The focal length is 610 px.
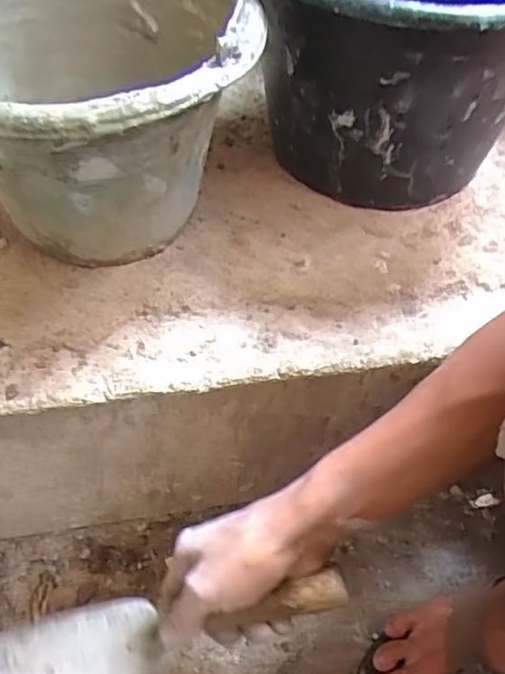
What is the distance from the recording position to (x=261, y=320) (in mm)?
483

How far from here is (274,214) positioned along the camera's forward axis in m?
0.557

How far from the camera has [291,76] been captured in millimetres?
505

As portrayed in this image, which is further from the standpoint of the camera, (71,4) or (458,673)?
(71,4)

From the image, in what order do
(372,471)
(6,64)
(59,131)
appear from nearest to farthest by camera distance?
(59,131)
(372,471)
(6,64)

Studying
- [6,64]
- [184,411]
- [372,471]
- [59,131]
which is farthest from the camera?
[6,64]

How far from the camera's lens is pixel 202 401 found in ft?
1.484

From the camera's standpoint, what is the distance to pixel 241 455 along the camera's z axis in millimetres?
521

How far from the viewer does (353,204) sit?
0.570 metres

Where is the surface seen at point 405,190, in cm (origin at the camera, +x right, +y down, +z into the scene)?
(13.2, -12.5, 54.8)

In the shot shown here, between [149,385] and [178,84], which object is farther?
[149,385]

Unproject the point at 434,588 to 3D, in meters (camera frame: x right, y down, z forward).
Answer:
(0.177, 0.244, 0.573)

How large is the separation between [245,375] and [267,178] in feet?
0.788

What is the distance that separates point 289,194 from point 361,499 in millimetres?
305

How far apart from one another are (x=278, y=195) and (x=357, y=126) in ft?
0.347

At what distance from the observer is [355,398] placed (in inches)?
19.27

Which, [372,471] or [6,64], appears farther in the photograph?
[6,64]

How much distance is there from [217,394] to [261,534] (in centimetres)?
11.1

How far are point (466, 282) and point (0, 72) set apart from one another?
42.1cm

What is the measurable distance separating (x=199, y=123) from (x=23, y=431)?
0.250 m

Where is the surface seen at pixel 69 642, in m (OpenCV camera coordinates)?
(-0.148, 0.246, 0.469)

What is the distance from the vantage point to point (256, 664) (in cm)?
51.7

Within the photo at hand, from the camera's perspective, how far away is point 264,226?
1.784ft
